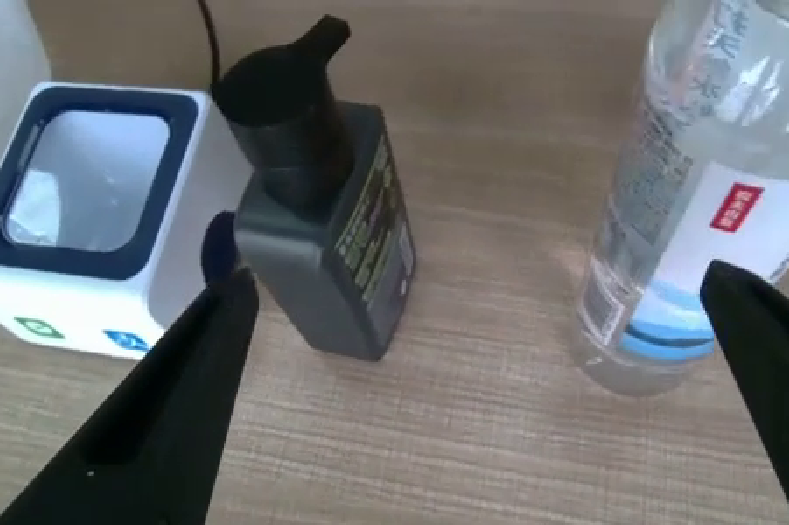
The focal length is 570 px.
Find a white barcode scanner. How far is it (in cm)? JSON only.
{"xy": [97, 244], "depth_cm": 23.2}
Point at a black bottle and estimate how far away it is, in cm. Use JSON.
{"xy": [322, 228], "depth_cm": 17.4}
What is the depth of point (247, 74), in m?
0.158
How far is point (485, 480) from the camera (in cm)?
23.5
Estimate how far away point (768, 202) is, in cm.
11.5
